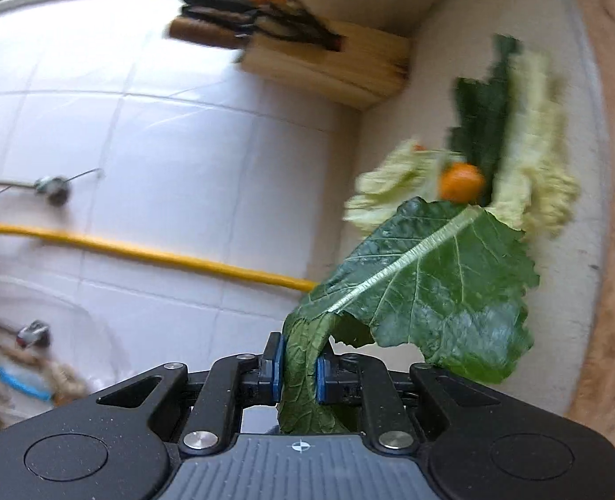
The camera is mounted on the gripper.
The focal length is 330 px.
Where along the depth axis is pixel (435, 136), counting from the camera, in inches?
It's 11.3 inches away.

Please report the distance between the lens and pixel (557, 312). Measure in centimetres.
Estimated at 12.9 centimetres.

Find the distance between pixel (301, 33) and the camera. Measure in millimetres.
Roughly 334 millimetres from the viewpoint.

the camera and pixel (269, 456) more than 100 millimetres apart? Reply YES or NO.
NO.

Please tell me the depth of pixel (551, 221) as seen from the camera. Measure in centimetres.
Roughly 14.4 centimetres from the viewpoint.

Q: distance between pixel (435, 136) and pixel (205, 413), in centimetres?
That's roughly 30.1 centimetres.

